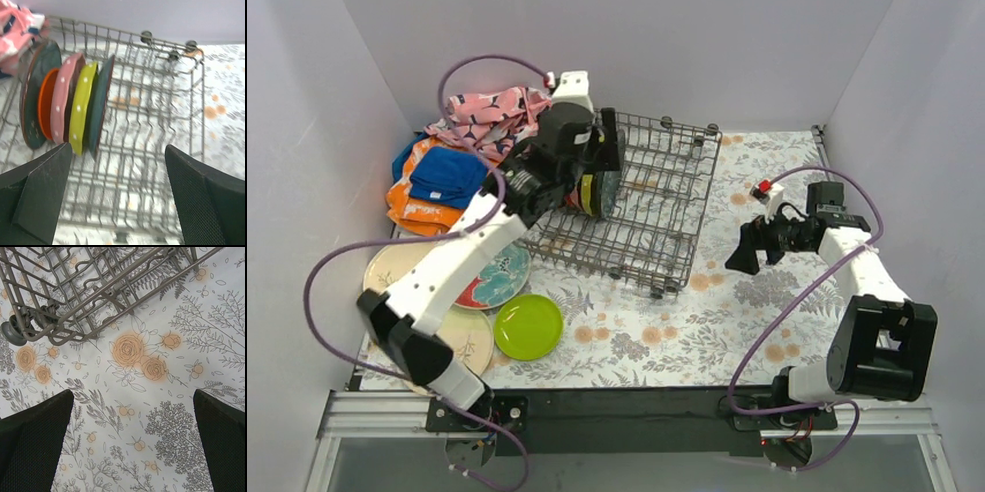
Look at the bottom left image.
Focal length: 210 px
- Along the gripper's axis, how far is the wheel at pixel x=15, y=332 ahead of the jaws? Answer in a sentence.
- Along the gripper's pointing direction, the wheel at pixel x=15, y=332 lies ahead of the fingertips by 7.4 cm.
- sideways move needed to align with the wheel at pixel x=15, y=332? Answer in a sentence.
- Centering the tool tip on the wheel at pixel x=15, y=332 calls for a sideways translation of 11.6 cm to the left.
